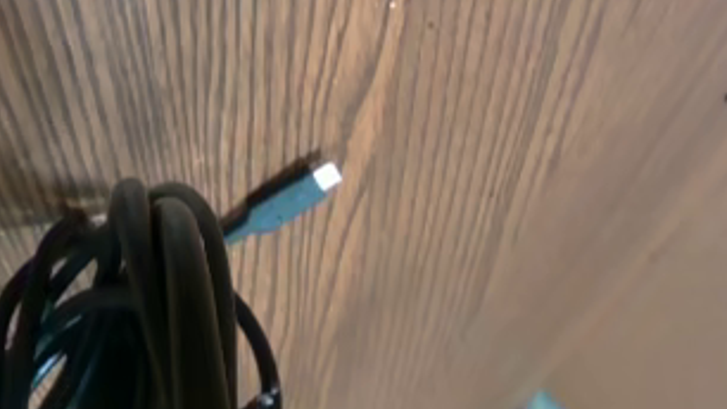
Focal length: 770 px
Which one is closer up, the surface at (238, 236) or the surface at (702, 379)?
The surface at (238, 236).
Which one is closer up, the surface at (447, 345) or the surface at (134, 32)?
The surface at (134, 32).
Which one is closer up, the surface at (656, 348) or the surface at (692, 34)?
The surface at (692, 34).
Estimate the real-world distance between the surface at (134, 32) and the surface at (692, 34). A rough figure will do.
Roughly 28cm.
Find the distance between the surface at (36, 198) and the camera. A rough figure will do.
Roughly 18cm.
